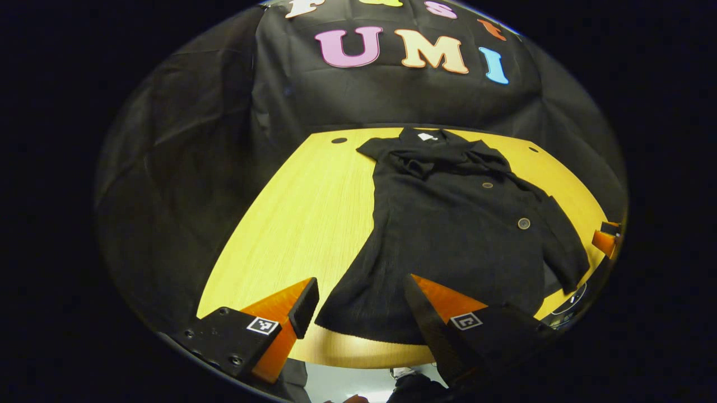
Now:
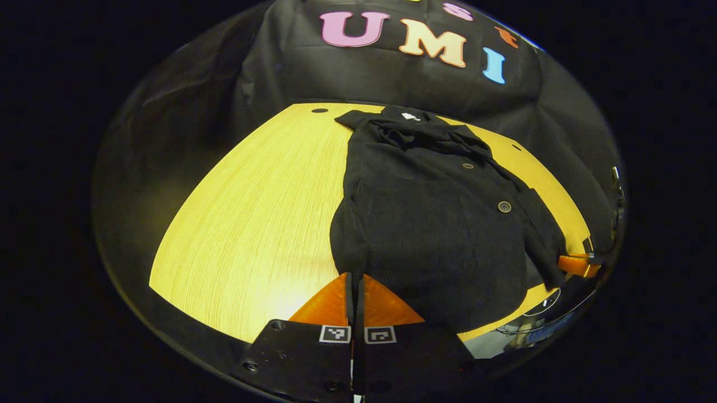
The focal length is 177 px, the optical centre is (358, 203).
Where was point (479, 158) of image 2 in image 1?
[497, 175]
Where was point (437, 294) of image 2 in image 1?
hidden
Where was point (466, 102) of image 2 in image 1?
[477, 109]
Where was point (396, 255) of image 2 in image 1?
hidden
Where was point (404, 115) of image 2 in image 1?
[421, 136]
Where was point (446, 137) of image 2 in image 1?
[464, 158]
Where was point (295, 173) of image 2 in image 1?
[328, 214]
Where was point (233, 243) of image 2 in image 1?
[281, 283]
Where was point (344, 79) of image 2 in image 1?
[356, 103]
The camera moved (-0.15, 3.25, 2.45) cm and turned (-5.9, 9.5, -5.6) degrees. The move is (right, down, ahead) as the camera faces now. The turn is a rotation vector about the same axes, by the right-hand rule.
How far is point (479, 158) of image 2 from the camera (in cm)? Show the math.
In image 1: (497, 175)
Lens distortion: too large to triangulate
Depth by eye: about 28.5 cm
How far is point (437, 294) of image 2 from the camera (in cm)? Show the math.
In image 1: hidden, so can't triangulate
Depth by eye: about 12.3 cm
